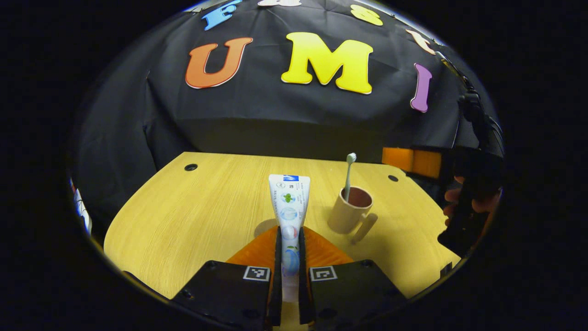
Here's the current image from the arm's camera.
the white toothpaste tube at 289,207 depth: 140 millimetres
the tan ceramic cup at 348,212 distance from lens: 238 millimetres
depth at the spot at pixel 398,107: 456 millimetres
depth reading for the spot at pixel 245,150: 546 millimetres
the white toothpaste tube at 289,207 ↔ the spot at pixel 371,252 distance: 236 millimetres
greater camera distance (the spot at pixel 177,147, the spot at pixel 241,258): The spot at pixel 177,147
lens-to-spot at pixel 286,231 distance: 128 millimetres
